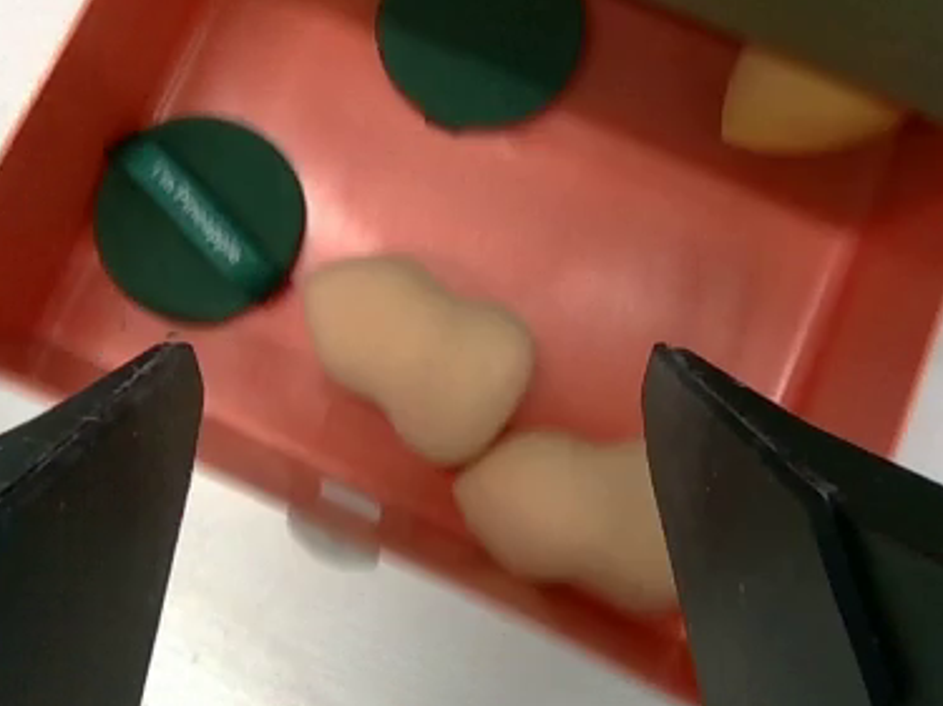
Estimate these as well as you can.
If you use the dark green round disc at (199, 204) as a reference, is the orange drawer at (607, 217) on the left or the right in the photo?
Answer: Right.
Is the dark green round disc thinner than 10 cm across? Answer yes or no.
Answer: Yes.
